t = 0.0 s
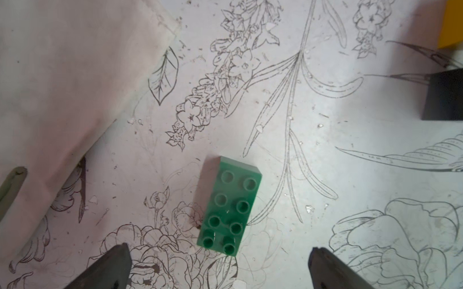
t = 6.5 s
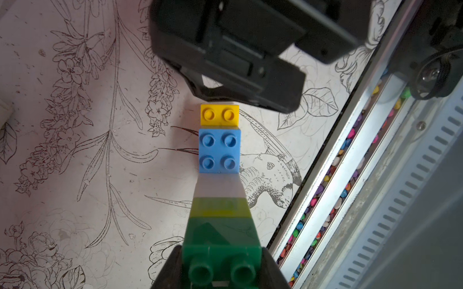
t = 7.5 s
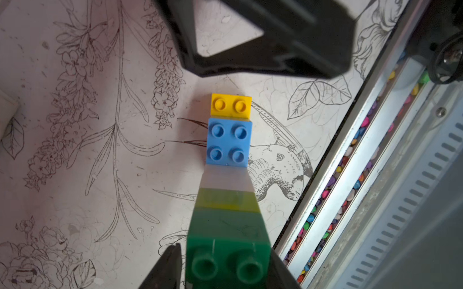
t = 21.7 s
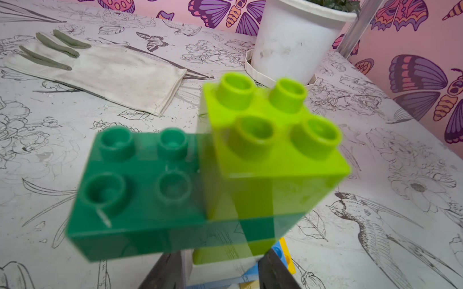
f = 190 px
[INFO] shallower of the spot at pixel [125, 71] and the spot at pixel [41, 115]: The spot at pixel [41, 115].
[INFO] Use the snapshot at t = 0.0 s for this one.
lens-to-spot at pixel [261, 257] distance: 6.5 in.
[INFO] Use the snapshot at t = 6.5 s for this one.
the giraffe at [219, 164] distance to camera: 5.8 in.
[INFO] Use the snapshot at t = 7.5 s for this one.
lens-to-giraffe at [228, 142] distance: 5.5 in.
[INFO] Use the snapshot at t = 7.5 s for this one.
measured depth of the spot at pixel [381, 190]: 8.9 in.
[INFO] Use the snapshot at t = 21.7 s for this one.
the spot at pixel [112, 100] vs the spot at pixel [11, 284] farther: The spot at pixel [112, 100].
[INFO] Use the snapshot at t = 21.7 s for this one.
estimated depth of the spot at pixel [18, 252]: 5.2 in.
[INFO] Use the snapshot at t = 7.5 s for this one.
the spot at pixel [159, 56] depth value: 6.9 in.
